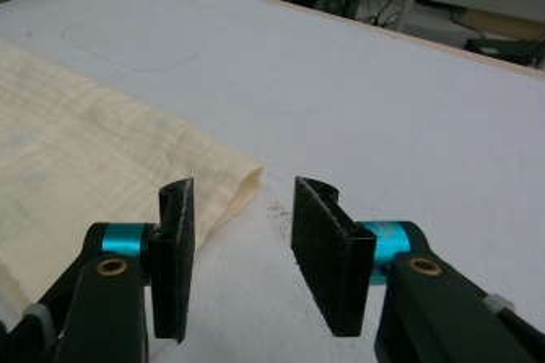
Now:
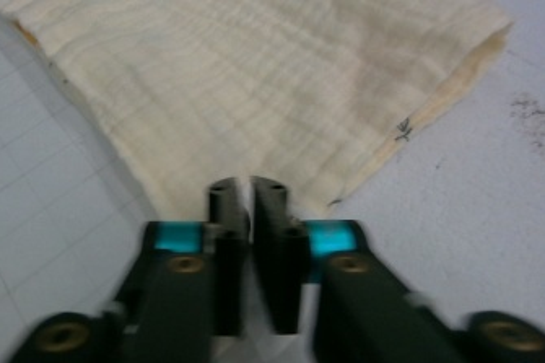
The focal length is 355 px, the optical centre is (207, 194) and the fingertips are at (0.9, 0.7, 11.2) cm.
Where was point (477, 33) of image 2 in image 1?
[244, 170]
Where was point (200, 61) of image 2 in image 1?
[75, 192]
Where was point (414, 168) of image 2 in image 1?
[202, 261]
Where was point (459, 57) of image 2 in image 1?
[236, 185]
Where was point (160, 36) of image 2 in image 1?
[43, 177]
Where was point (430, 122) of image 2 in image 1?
[217, 228]
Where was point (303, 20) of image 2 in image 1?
[149, 165]
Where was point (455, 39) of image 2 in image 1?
[233, 174]
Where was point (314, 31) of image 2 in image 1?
[156, 173]
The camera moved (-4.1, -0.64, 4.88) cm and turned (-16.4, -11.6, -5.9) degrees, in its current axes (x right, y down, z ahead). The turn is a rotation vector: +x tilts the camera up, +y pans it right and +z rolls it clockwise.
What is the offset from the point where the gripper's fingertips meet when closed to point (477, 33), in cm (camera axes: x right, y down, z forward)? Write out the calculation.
Same point in image 1: (244, 170)
Lens distortion: small
With the camera's turn undone = (244, 170) rotated by (16.4, 11.6, 5.9) degrees = (333, 68)
Shift in x = 333 - 477 = -144 px
Pixels from centre = 333 - 207 = 126 px
Depth = (focal length · move right - pixels from centre · move ahead) / shift = (355 · (-4.1) - 126 · 4.88) / (-144) = (-1455.5 - 614.88) / (-144) = -2070.38 / (-144) = 14.4 cm
Right of the camera ≈ 11.1 cm
Down from the camera ≈ -6.6 cm
Offset = (right, down, depth) - fingertips = (11.1, -6.6, 14.4) - (0.9, 0.7, 11.2) = (10.2, -7.3, 3.2) cm
If I closed now, would that point be between the fingertips? no
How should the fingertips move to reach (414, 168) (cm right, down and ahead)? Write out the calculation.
Same point in image 1: (202, 261)
Lens distortion: small
With the camera's turn undone = (202, 261) rotated by (16.4, 11.6, 5.9) degrees = (273, 161)
Shift in x = 273 - 414 = -141 px
Pixels from centre = 273 - 207 = 66 px
Depth = (focal length · move right - pixels from centre · move ahead) / shift = (355 · (-4.1) - 66 · 4.88) / (-141) = (-1455.5 - 322.08) / (-141) = -1777.58 / (-141) = 12.6 cm
Right of the camera = (x - centre x) · depth / focal length = (414 - 207) · 12.6 / 355 = 7.3 cm
Down from the camera = (y - centre y) · depth / focal length = (168 - 194) · 12.6 / 355 = -0.9 cm
Offset = (right, down, depth) - fingertips = (7.3, -0.9, 12.6) - (0.9, 0.7, 11.2) = (6.4, -1.6, 1.4) cm
If I closed now, would that point be between the fingertips? no
